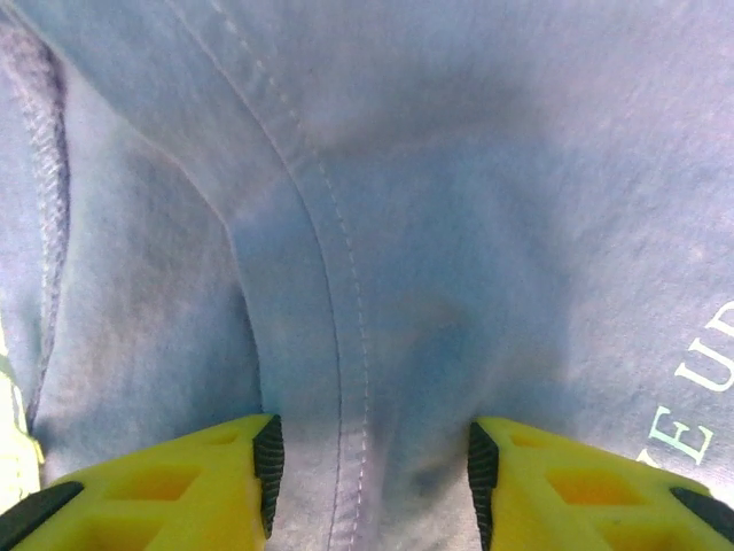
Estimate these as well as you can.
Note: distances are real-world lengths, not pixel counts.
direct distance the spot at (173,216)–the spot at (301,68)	4.0 centimeters.
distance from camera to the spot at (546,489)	6.2 centimeters.
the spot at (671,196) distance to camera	8.8 centimeters.
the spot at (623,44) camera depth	8.4 centimeters.
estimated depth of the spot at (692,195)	8.7 centimeters.
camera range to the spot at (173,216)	9.3 centimeters.
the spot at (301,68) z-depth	8.8 centimeters.
